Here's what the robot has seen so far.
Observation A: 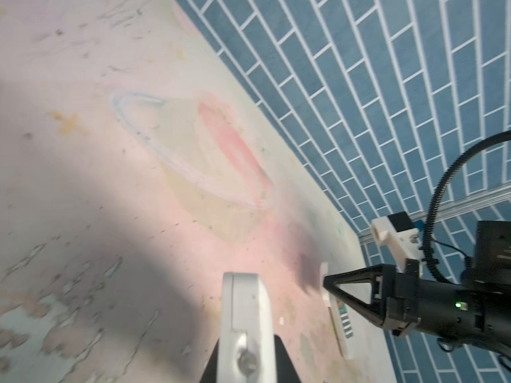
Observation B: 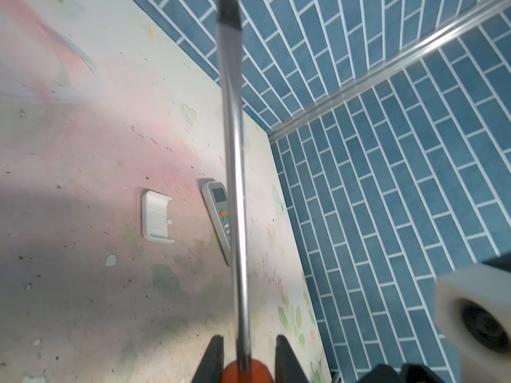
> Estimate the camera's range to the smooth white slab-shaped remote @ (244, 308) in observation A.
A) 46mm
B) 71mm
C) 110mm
B) 71mm
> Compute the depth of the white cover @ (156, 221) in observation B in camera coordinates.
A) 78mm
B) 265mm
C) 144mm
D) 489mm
B) 265mm
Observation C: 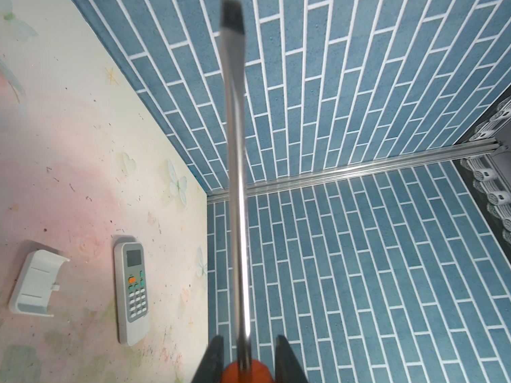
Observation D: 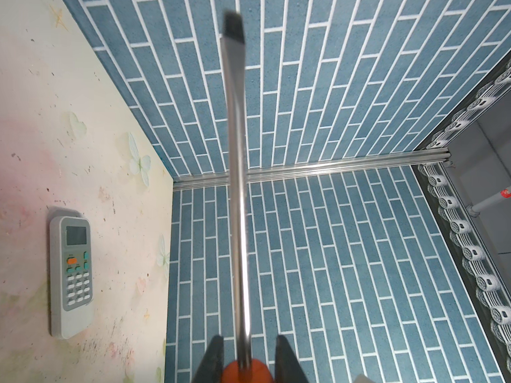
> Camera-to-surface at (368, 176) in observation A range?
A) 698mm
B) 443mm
A) 698mm
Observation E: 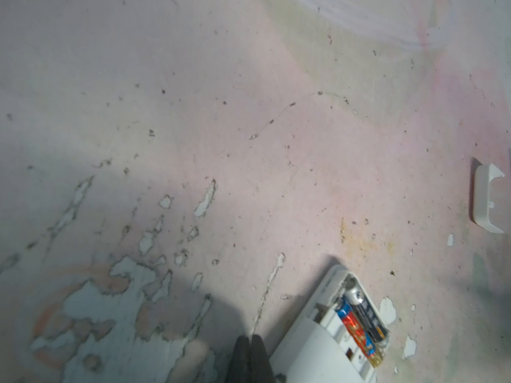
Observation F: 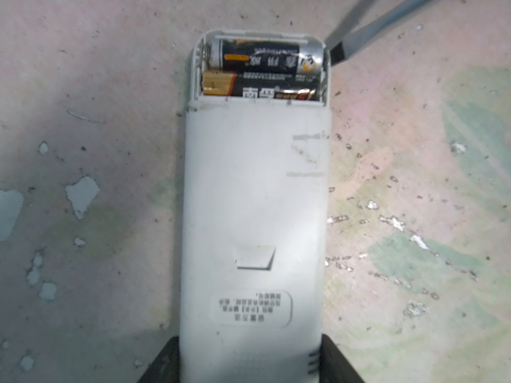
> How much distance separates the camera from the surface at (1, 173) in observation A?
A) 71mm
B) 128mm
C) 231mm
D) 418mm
B) 128mm
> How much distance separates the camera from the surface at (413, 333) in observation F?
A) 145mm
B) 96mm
B) 96mm
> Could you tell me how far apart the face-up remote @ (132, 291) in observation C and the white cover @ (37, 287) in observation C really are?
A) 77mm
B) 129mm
B) 129mm
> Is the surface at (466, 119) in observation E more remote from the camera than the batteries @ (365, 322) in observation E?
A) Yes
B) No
A) Yes
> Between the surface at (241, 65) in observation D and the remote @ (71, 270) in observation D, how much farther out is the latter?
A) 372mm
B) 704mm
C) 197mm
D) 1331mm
C) 197mm
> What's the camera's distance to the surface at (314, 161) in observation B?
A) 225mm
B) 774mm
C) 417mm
B) 774mm
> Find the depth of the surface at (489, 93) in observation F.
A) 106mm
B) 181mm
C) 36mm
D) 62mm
A) 106mm
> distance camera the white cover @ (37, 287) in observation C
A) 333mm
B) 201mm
B) 201mm
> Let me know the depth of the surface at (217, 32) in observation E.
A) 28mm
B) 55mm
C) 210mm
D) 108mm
D) 108mm
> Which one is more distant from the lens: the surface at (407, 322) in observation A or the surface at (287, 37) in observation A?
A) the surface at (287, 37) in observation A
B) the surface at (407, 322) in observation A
A) the surface at (287, 37) in observation A
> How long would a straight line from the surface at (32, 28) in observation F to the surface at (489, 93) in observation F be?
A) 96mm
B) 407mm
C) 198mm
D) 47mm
C) 198mm
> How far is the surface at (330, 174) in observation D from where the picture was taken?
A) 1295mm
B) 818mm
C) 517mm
B) 818mm
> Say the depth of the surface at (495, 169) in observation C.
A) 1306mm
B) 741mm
B) 741mm
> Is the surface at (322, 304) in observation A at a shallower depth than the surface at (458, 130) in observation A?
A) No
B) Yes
B) Yes
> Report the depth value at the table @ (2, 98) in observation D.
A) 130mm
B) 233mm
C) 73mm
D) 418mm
B) 233mm
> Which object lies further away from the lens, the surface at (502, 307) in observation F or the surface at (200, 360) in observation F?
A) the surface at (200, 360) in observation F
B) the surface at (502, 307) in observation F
B) the surface at (502, 307) in observation F
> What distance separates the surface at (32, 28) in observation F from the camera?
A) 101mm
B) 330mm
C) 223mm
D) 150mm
A) 101mm
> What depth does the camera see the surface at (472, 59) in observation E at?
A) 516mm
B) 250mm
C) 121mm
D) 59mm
B) 250mm
